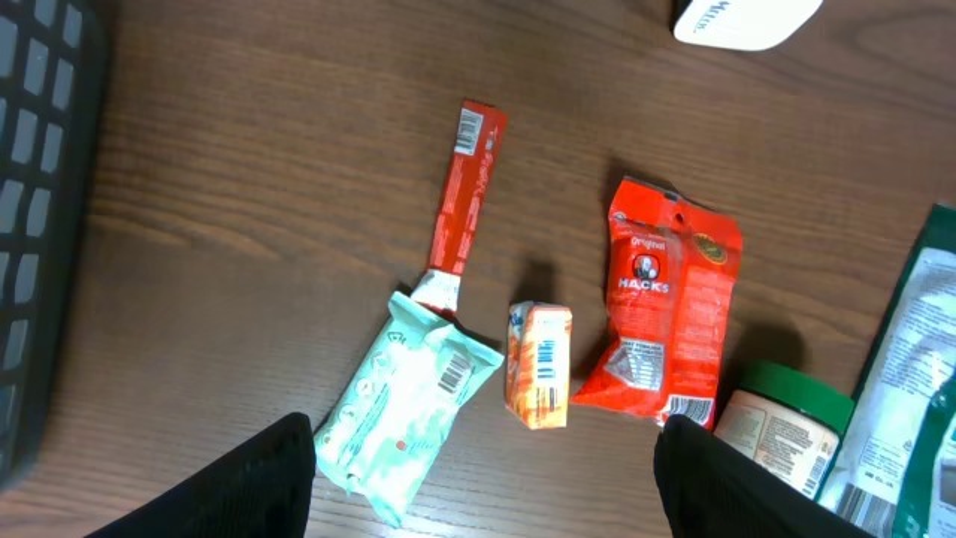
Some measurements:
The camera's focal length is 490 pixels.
[INFO] Euclidean distance to the red stick pack at column 483, row 121 from fingertips: 11.2 inches
[INFO] the package at column 675, row 239 sideways distance from gripper: right 5.2 inches
[INFO] the package at column 675, row 239 forward separation from fingertips along the gripper's axis: 9.2 inches
